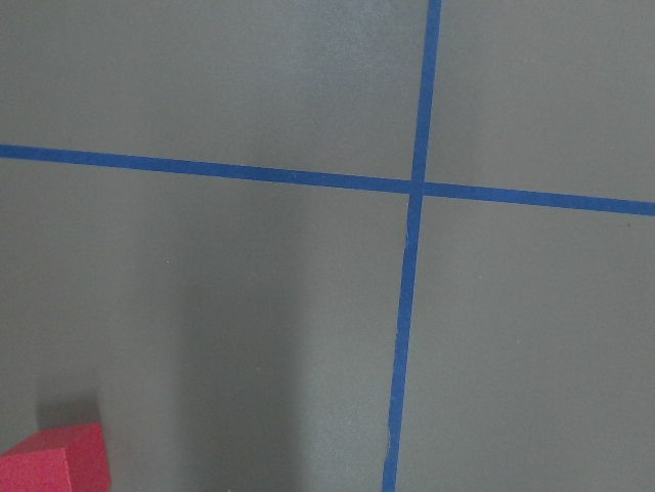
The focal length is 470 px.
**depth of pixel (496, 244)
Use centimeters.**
Depth: 35.9 centimeters.

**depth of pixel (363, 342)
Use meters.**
Close to 0.360 meters.

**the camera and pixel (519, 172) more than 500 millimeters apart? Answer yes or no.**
No

